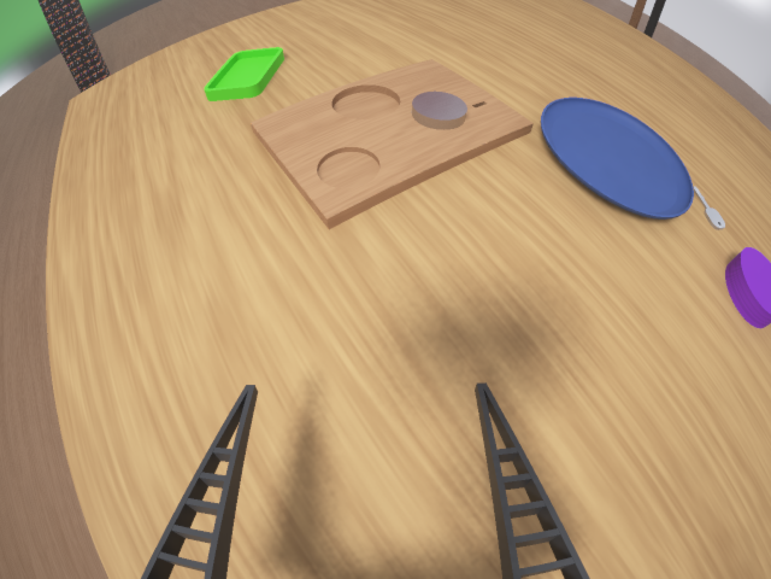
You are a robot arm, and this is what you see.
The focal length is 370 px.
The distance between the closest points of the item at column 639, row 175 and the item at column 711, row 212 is 1.3 cm.
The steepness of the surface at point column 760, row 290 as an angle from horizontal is 0 deg.
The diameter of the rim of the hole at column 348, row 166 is 3.9 cm.
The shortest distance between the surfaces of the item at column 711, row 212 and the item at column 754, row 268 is 3.0 cm.
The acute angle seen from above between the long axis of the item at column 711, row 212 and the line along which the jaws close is 82 deg.
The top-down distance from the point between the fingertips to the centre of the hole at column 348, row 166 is 14.7 cm.
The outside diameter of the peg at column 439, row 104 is 4.0 cm.
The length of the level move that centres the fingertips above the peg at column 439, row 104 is 21.1 cm.
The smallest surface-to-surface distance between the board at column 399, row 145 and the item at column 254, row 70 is 5.4 cm.
